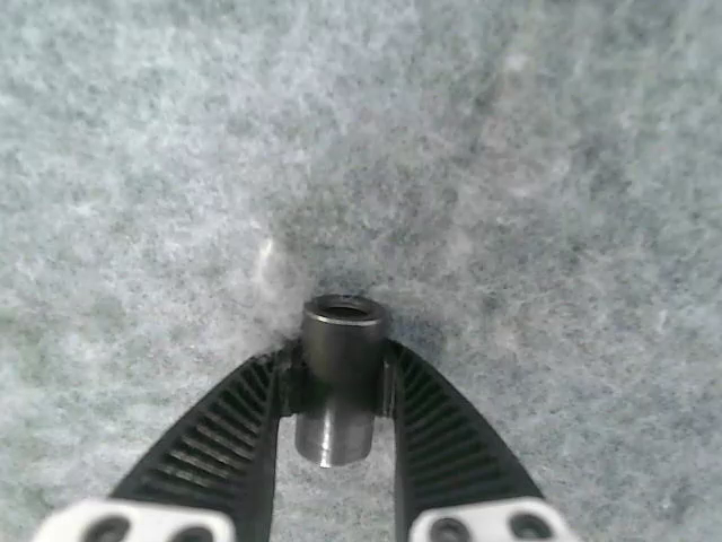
- Distance, the sleeve at 337,372 to the surface at 63,201?
- Roughly 7.0 cm
- Next, the distance between the surface at 426,232 and the surface at 70,384.
- Roughly 9.4 cm
- Which sits closer to the camera, the surface at 70,384 or the surface at 260,119, in this frame?
- The surface at 260,119
- How far does the camera sit from the sleeve at 337,372?
- Roughly 10.7 cm
- Range to the surface at 426,232?
- Roughly 11.1 cm
